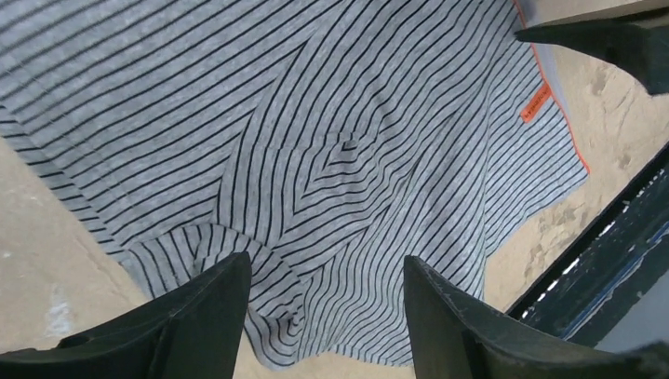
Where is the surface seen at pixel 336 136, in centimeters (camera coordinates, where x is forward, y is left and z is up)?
(20.6, -0.1, 2.7)

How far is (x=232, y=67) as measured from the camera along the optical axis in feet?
0.616

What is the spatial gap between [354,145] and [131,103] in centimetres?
10.6

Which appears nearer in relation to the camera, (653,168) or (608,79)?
(608,79)

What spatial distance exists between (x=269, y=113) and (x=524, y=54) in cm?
16.2

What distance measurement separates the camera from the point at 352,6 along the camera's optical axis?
0.198 m

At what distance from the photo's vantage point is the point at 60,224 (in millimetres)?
184

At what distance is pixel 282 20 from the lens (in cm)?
18.8

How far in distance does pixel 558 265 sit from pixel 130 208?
0.323 m

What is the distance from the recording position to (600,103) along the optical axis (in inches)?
11.34

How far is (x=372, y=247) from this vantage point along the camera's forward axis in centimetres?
24.4

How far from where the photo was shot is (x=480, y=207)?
264 mm

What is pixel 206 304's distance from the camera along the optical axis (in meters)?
0.100

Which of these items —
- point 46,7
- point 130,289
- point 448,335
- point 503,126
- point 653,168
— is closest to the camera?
point 448,335

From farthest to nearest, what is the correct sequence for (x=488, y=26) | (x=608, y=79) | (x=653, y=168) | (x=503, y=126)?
(x=653, y=168), (x=608, y=79), (x=503, y=126), (x=488, y=26)

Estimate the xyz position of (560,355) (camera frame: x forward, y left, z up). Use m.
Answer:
(0.059, -0.034, -0.025)

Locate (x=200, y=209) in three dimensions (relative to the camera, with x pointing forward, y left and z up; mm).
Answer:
(199, 66, -10)

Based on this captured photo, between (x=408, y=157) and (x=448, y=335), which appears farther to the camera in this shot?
(x=408, y=157)

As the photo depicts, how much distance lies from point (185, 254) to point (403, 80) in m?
0.144

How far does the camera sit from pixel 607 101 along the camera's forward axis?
29.0cm

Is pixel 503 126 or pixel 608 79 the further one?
pixel 608 79

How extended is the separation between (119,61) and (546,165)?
0.267 metres

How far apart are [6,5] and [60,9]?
0.055 ft
